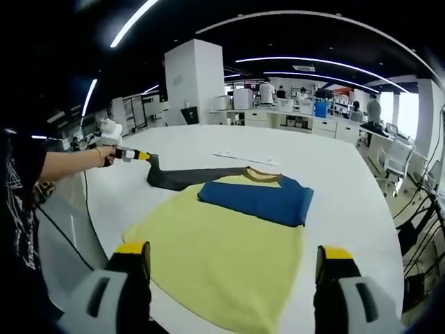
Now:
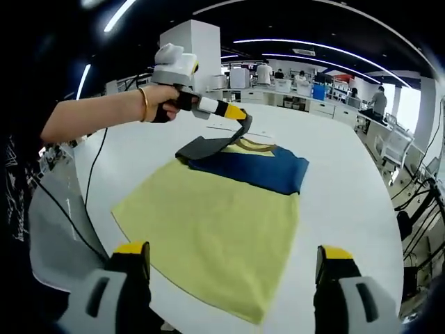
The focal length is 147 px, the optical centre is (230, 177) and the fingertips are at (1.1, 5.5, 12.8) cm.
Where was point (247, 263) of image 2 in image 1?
[254, 291]
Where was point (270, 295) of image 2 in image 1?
[276, 318]
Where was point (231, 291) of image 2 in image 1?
[240, 315]
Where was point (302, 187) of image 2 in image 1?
[307, 218]
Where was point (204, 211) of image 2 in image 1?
[212, 244]
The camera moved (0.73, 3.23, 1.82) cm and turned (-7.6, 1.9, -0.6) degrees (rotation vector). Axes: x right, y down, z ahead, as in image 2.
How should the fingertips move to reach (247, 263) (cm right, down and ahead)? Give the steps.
Match in image 1: (254, 291)
Lens distortion: too large to triangulate
Estimated depth ≈ 18.1 cm
Right of the camera ≈ 2.5 cm
Down from the camera ≈ 12.1 cm
Offset = (right, down, depth) − fingertips = (2.5, 12.1, 18.1) − (1.1, 5.5, 12.8) = (1.4, 6.6, 5.3) cm
Would closing now pinch that exact spot? no
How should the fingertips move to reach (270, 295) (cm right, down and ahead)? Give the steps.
Match in image 1: (276, 318)
Lens distortion: too large to triangulate
Estimated depth ≈ 14.0 cm
Right of the camera ≈ 5.3 cm
Down from the camera ≈ 15.3 cm
Offset = (right, down, depth) − fingertips = (5.3, 15.3, 14.0) − (1.1, 5.5, 12.8) = (4.2, 9.8, 1.2) cm
Would closing now pinch that exact spot? no
